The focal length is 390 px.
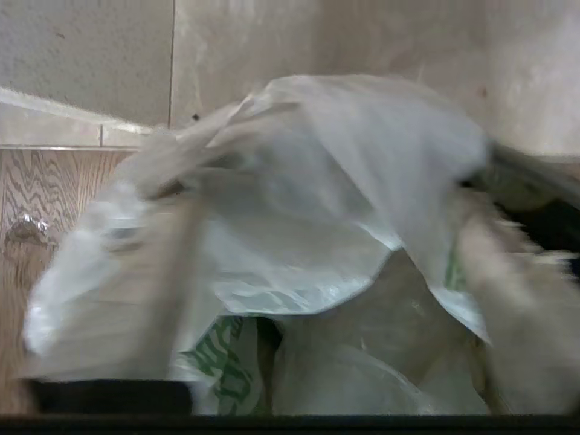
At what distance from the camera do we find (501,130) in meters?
0.353

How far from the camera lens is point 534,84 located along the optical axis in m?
0.342

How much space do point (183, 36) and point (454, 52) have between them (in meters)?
0.294

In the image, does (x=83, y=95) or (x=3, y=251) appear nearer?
(x=83, y=95)

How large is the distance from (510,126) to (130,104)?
14.37 inches

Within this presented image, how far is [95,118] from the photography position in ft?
1.234

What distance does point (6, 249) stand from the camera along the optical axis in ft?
1.812

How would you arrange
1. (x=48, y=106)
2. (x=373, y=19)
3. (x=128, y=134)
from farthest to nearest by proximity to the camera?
(x=128, y=134)
(x=373, y=19)
(x=48, y=106)

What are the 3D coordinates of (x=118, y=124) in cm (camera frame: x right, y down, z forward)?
(-17.7, -9.6, 40.3)

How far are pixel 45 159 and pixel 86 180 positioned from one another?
0.076m

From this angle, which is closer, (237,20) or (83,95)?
(83,95)

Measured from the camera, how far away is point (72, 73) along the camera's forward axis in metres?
0.328

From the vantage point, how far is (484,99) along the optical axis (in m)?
0.355

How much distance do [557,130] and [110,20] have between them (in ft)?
1.369

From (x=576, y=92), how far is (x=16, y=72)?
45.0 cm

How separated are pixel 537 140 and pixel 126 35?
1.306 ft

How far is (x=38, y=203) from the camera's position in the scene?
529 mm

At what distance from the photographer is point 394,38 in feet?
1.242

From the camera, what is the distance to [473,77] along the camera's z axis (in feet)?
1.173

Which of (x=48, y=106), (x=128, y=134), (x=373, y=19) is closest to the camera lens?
(x=48, y=106)

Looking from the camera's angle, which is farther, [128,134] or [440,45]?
[128,134]

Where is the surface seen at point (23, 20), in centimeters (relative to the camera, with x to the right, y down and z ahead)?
(-19.5, -14.4, 28.5)

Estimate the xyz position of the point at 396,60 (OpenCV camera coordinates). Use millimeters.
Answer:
(104, -154, 379)
